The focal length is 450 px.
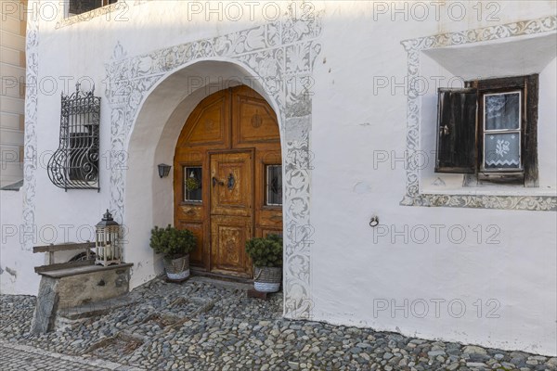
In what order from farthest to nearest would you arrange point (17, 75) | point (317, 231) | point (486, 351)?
point (17, 75), point (317, 231), point (486, 351)

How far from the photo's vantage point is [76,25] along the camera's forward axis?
6828 millimetres

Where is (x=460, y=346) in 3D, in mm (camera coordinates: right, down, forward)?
(1572, 1388, 3887)

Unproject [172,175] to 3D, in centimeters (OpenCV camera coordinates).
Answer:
(-158, -14, 669)

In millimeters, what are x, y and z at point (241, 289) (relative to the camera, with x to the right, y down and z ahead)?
(-464, 1321, 5703)

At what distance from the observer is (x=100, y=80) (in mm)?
6469

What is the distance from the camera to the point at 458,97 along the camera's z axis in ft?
13.1

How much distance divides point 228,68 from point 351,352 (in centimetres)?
350

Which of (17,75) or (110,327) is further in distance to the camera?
(17,75)

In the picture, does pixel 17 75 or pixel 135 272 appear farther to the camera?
pixel 17 75

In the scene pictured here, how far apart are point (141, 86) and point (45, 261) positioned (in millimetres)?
3044

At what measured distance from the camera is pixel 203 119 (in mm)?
6426

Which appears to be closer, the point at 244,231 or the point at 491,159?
the point at 491,159

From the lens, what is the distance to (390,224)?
4.23 meters

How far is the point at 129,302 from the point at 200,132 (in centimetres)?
249

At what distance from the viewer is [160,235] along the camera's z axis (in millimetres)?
6145

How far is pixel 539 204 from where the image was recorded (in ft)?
12.0

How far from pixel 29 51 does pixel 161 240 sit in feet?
13.4

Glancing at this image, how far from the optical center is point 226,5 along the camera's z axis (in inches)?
208

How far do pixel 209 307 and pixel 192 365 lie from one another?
3.87ft

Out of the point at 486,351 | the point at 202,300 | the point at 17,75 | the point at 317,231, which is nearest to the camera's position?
the point at 486,351

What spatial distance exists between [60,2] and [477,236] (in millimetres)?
6832

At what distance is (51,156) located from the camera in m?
6.95
